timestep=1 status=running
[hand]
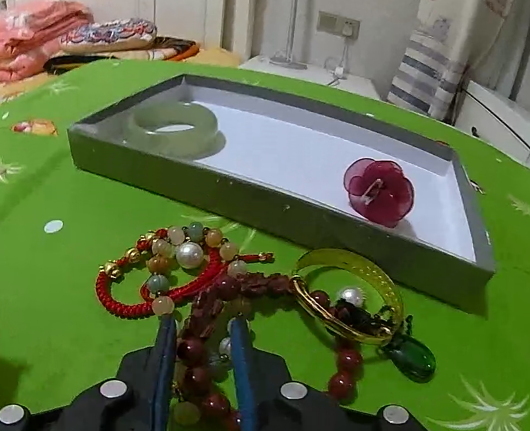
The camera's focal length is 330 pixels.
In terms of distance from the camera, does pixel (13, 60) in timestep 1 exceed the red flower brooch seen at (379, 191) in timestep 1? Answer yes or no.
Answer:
Yes.
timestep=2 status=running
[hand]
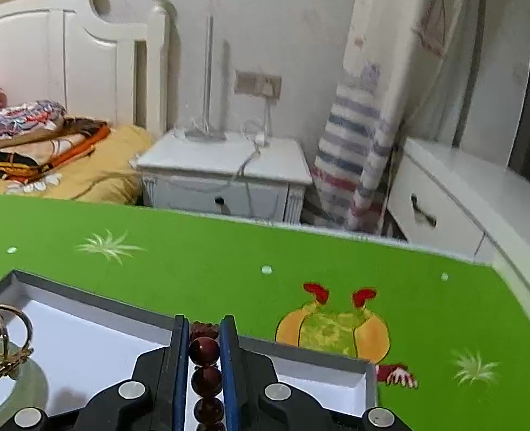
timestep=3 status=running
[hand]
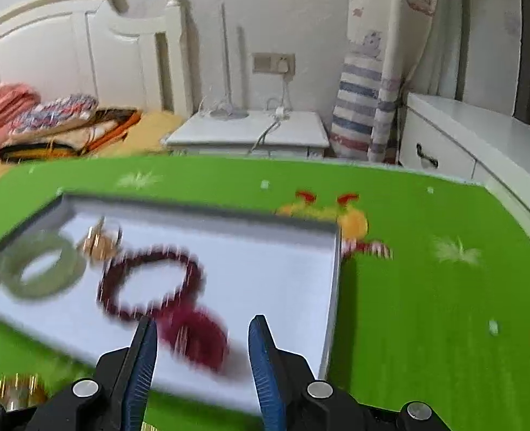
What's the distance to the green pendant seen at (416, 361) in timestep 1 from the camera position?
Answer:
About 0.135 meters.
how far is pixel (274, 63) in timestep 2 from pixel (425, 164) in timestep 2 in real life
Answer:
About 0.751 meters.
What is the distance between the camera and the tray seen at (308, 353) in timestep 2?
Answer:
About 0.204 meters.
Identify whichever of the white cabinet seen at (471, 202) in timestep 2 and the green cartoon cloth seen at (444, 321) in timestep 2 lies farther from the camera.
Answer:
The white cabinet.
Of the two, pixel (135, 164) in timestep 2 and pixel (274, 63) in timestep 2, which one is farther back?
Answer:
Pixel (274, 63) in timestep 2.
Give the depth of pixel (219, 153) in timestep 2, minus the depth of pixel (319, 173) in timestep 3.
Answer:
0.631 meters.
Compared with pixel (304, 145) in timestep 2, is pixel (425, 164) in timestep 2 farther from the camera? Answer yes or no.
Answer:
No.
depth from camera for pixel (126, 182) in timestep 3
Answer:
About 0.406 meters.
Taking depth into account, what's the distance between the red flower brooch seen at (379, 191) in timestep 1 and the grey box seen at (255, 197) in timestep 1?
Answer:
About 0.076 meters.
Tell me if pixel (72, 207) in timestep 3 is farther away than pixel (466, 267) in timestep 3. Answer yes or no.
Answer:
Yes.
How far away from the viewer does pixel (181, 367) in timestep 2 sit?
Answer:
About 0.084 meters.
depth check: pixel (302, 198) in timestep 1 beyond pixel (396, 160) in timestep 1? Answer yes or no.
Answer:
No.
